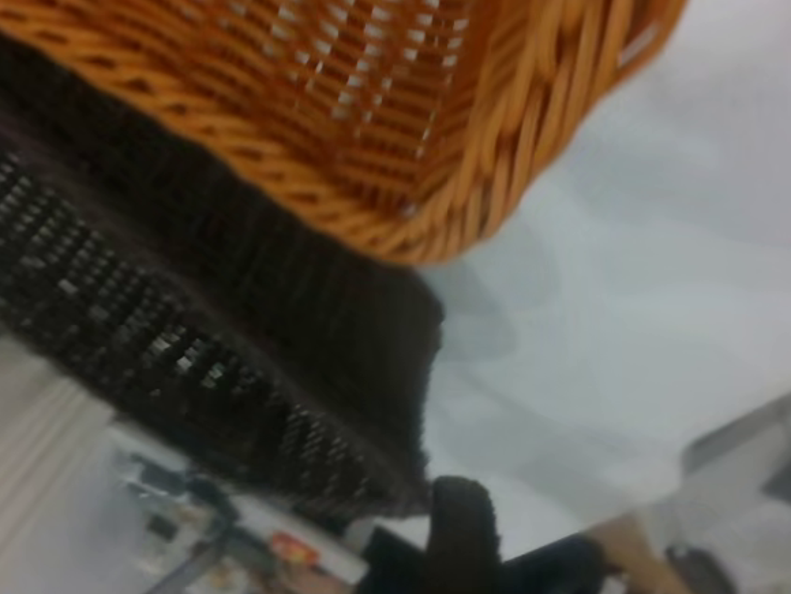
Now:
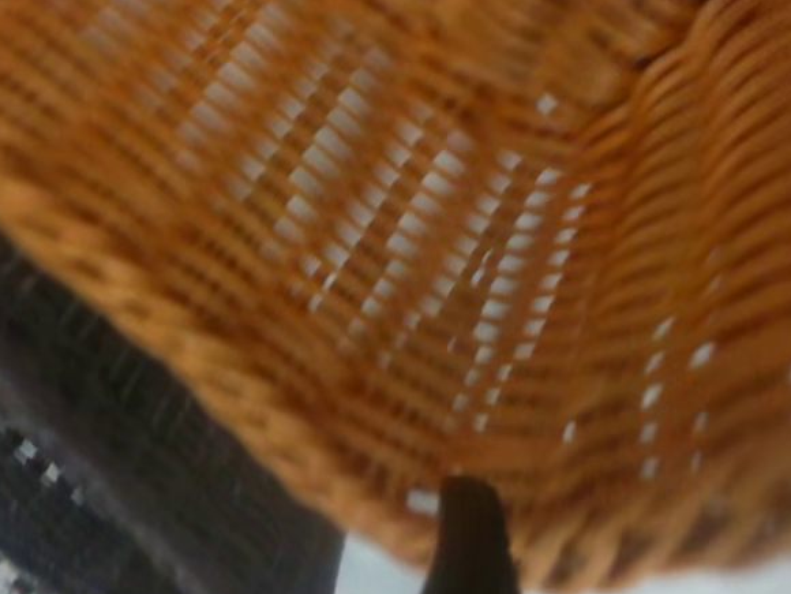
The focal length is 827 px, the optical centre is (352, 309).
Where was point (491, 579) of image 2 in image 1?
on the gripper
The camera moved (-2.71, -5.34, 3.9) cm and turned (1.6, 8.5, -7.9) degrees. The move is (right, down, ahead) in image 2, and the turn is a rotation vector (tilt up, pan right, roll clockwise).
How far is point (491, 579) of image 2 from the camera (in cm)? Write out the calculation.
Same point in image 1: it moves with the camera, so can't triangulate
Depth ≈ 9.2 cm
